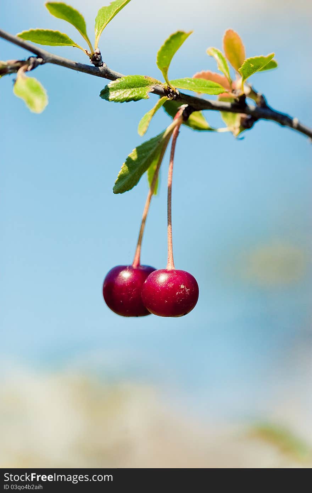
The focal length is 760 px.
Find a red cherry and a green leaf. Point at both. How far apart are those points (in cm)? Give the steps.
Red cherry: at (170, 293), depth ≈ 20.7 cm
Green leaf: at (142, 160), depth ≈ 21.2 cm
Difference in the image plane ≈ 3.8 cm
Depth difference = 21.2 - 20.7 = 0.5 cm
Straight-line distance = √(difference in the image plane² + depth difference²) = √(3.8² + 0.5²) = 3.8 cm
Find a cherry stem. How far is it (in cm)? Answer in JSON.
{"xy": [169, 190], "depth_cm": 21.4}
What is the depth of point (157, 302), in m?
0.208
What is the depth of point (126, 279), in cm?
22.3
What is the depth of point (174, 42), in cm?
19.2
